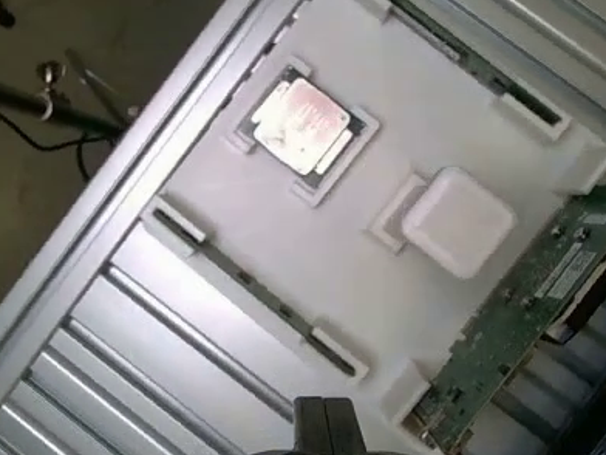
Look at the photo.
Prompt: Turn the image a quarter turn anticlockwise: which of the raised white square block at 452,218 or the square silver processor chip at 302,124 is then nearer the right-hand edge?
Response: The raised white square block.

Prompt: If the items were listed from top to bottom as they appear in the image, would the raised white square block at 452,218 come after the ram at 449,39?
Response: Yes.

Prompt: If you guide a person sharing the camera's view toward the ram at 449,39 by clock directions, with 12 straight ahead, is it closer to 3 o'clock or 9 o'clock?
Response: 3 o'clock.

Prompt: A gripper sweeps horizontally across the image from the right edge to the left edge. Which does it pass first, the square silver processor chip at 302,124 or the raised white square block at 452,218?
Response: The raised white square block.

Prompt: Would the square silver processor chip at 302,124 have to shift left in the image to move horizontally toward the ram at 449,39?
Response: No.

